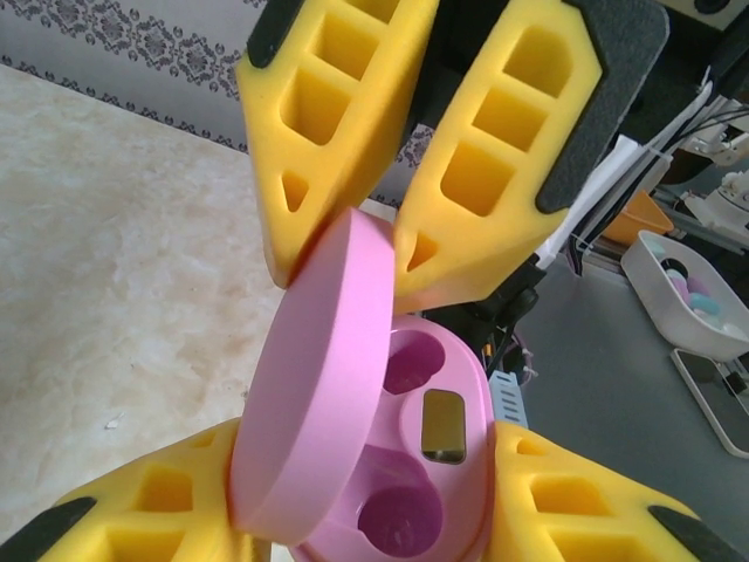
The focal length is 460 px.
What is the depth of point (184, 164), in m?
0.594
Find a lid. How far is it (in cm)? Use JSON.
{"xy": [313, 397], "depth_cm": 5.5}
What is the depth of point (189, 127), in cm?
72.1
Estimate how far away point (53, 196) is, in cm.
47.5
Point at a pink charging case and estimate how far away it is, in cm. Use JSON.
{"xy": [308, 456], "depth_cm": 5.5}
